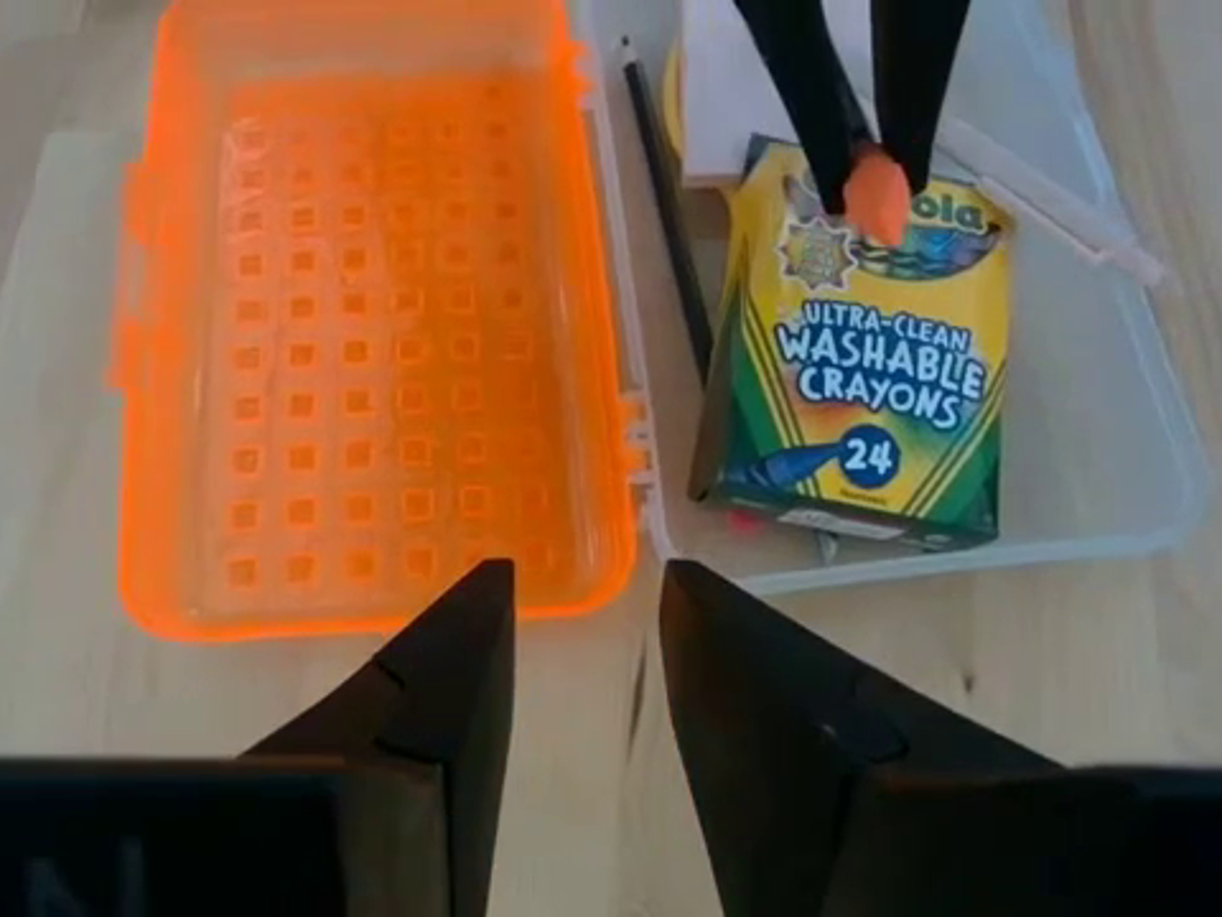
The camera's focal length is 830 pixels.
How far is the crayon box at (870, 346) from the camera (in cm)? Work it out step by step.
Physical size ~ 7.3 cm
Edges: (721, 326), (1003, 365)
Apparent size = sqrt((1003 - 721)**2 + (365 - 326)**2) = 285 px
Distance = focal length * physical size / apparent size = 830 * 7.3 / 285 = 21.3 cm
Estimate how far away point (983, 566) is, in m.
0.23
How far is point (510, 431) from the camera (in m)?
0.26
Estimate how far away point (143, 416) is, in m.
0.24
